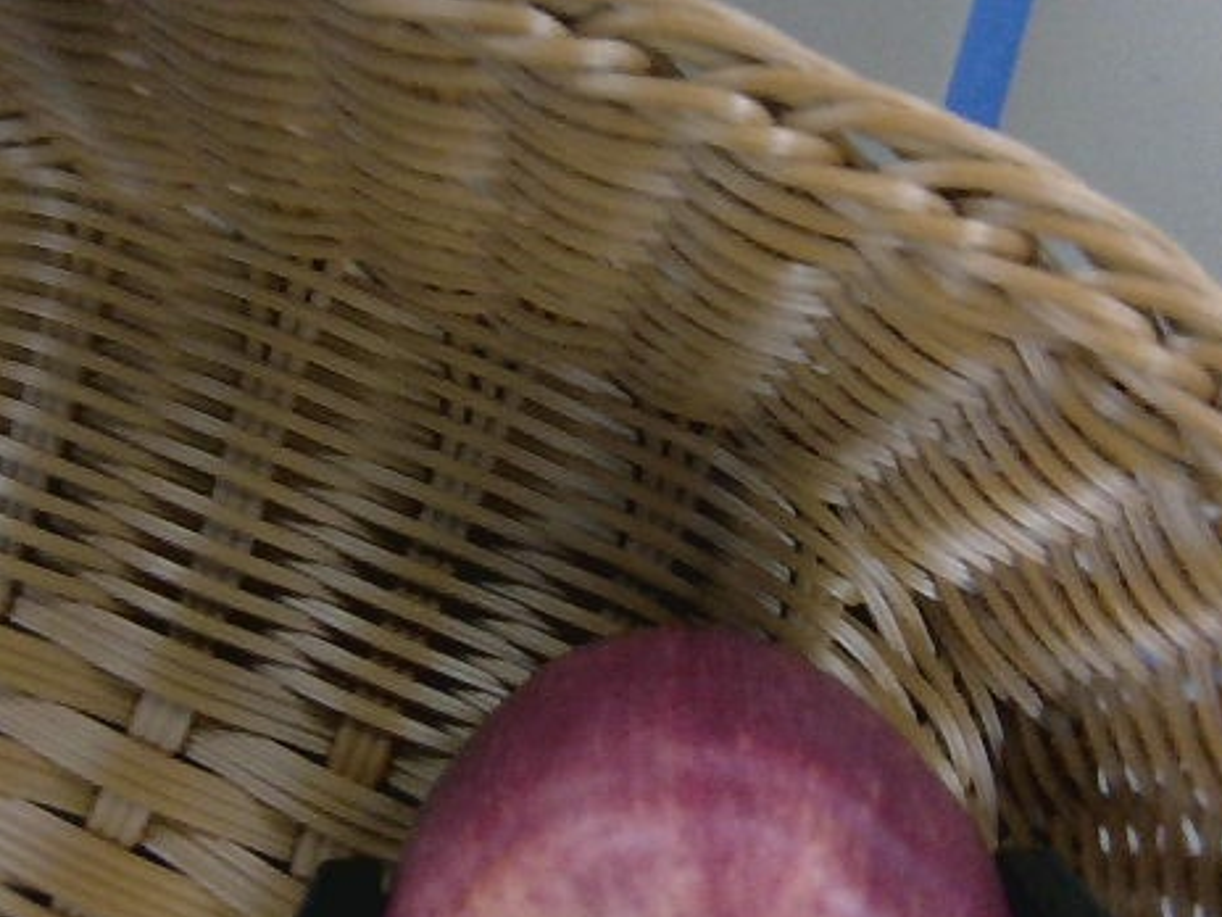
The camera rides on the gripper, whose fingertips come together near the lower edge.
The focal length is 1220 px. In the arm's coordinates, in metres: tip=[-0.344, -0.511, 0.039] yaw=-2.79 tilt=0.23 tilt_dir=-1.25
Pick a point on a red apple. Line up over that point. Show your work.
Red apple: at (688, 876)
Going straight down, the gripper lands at: (682, 902)
Gap right in the image ≈ -0.001 m
Gap up in the image ≈ 0.011 m
Image right, in the arm's axes = (cos(yaw), sin(yaw)) = (cos(-2.79), sin(-2.79)) = (-0.939, -0.344)
Image up, in the arm's axes = (-sin(yaw), cos(yaw)) = (0.344, -0.939)
Move = gap right × image right + gap up × image up = -0.001 × (-0.939, -0.344) + 0.011 × (0.344, -0.939) = (0.005, -0.010) m
Target = tip + move = (-0.344, -0.511) + (0.005, -0.010) = (-0.339, -0.521) m
Length of the move = √(0.005² + (-0.010)²) = 0.011 m
Lined up before the move (within 0.02 m)? 0.011 < 0.02, so yes
